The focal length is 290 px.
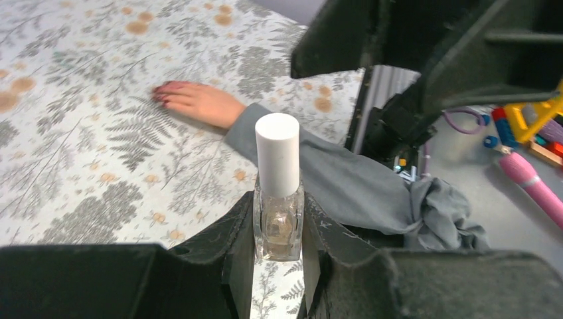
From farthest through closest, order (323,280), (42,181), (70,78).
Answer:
(70,78), (42,181), (323,280)

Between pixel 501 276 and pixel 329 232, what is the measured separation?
0.060 metres

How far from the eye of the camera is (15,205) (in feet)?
1.180

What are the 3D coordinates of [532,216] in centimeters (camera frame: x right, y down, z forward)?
(50.9, 11.1, 57.5)

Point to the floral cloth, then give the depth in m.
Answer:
[80, 152], 0.413 m

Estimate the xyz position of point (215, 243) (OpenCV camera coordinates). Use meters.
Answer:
(-0.019, 0.023, 0.080)

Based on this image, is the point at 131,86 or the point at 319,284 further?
the point at 131,86

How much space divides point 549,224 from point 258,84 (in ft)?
2.150

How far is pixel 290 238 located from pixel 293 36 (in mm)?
649

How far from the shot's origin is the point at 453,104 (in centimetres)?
10.1

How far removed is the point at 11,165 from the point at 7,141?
41 millimetres

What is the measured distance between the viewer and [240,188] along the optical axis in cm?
44.9

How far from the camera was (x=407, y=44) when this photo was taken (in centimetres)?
16.3

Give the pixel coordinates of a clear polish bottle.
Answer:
(279, 219)

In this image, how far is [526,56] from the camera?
4.63 inches

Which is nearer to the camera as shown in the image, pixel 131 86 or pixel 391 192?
pixel 391 192

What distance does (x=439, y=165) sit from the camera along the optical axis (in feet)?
1.905

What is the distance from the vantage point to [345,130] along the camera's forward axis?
1.856 ft

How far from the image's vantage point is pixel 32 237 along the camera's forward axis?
347 millimetres
